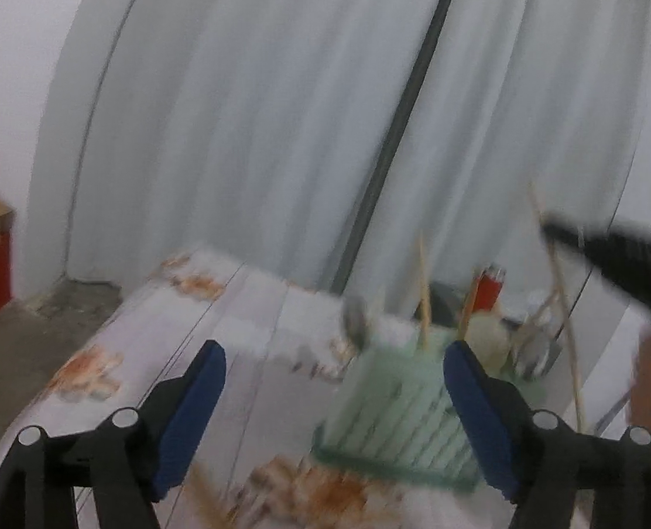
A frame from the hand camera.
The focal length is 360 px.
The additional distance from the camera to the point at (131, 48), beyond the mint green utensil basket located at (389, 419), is 567 mm.
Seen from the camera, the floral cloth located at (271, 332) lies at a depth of 481 mm.
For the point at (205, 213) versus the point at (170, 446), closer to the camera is the point at (170, 446).
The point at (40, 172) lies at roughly 755 mm from the camera.
